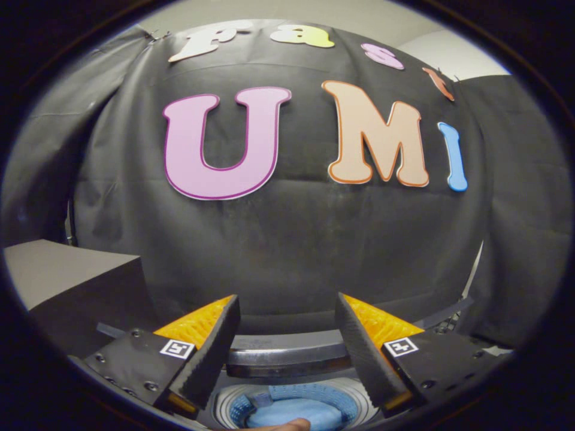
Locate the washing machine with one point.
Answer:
(287, 358)

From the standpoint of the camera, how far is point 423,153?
1.491ft

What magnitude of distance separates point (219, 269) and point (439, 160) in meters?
0.740

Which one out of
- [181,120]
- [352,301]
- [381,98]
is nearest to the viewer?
[352,301]

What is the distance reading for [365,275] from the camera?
458 millimetres

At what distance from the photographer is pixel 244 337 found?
30.3cm

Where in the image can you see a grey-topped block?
(66, 270)

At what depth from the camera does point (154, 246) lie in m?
0.402

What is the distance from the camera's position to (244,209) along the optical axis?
412 millimetres

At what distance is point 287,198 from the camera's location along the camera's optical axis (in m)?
0.416

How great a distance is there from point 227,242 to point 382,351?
397mm

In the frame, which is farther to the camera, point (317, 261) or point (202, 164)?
point (317, 261)

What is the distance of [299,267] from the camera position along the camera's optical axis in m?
0.435

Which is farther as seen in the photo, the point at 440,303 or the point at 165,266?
the point at 440,303

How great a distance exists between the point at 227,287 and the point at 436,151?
764 mm

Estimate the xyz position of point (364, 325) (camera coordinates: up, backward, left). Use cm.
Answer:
(-7.1, -8.9, -4.4)

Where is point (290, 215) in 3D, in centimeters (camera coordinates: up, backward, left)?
(-0.1, -42.1, -0.7)

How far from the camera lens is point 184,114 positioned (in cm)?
37.8

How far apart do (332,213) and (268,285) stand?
24.2 cm

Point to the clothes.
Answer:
[293, 409]
